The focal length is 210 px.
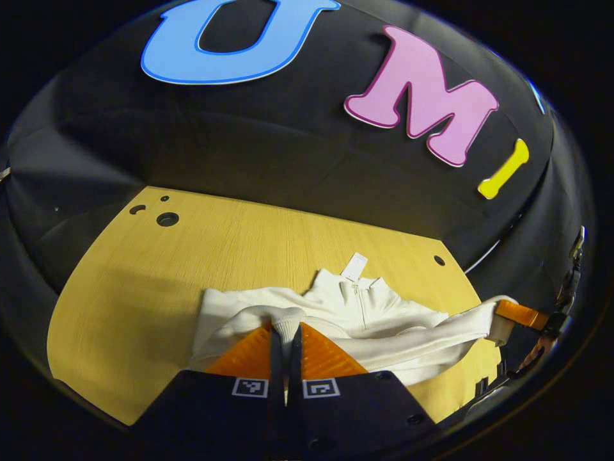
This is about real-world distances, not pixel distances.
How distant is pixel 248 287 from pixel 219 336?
0.21 m

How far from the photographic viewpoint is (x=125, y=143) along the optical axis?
294 millimetres

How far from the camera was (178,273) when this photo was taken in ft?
1.01

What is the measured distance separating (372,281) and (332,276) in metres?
0.10

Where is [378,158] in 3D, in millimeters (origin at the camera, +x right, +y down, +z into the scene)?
(160, -180, 411)

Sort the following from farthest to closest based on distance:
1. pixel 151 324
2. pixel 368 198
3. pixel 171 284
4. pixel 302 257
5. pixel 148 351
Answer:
pixel 368 198, pixel 302 257, pixel 171 284, pixel 151 324, pixel 148 351

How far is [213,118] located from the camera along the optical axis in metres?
0.31

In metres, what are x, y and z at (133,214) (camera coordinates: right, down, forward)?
(-0.425, -0.051, 0.376)

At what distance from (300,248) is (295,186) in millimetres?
170

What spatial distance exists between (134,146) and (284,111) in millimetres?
359

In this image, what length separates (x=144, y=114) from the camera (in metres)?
0.25

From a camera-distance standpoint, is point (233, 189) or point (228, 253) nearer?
point (228, 253)

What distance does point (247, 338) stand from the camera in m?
0.11

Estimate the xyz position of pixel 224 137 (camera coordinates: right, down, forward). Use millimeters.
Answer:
(-160, -215, 351)

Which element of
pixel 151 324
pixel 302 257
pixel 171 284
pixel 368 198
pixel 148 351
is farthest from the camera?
pixel 368 198

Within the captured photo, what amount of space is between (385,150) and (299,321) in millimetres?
412

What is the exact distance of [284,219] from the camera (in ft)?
1.74

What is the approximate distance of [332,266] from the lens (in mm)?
443

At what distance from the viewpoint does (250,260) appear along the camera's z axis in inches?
15.41

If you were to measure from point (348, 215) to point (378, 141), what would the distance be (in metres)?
0.27

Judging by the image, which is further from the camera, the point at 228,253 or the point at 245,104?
the point at 228,253

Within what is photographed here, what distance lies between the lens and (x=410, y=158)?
1.326ft

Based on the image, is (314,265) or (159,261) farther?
(314,265)
